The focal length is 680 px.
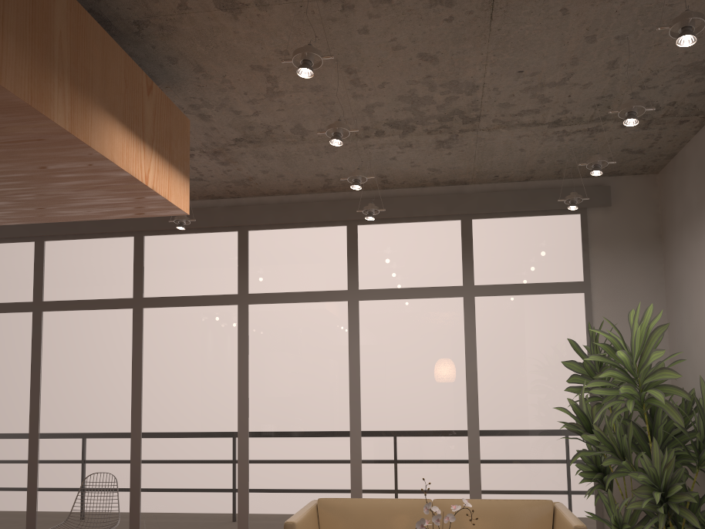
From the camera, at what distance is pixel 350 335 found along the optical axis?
237 inches

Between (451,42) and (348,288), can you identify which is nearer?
(451,42)

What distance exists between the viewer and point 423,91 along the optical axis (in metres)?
4.28

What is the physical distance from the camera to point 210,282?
6.31 m

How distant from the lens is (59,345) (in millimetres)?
6399

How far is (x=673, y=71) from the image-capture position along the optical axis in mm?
4088

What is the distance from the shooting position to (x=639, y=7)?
11.2ft

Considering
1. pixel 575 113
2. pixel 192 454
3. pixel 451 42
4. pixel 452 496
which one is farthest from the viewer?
pixel 192 454

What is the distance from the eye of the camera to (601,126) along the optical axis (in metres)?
4.87

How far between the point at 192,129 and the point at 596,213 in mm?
3444

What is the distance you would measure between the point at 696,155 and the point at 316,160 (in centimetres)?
280

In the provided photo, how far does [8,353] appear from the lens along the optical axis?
254 inches

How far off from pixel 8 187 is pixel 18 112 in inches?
39.9

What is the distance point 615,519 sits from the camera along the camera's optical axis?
181 inches

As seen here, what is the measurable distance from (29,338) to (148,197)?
11.8 feet

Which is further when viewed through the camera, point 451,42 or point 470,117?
point 470,117

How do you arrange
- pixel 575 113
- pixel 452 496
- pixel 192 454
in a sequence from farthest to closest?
pixel 192 454
pixel 452 496
pixel 575 113

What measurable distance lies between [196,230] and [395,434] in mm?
2634

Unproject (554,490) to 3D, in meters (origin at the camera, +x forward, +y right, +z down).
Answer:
(5.56, 1.69, 1.88)

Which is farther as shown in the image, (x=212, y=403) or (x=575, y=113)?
(x=212, y=403)

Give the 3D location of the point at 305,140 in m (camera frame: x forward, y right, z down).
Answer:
(5.04, -0.34, -0.89)

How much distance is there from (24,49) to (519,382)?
4526mm

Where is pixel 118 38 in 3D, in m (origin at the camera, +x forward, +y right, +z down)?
(3.61, -1.20, -1.16)
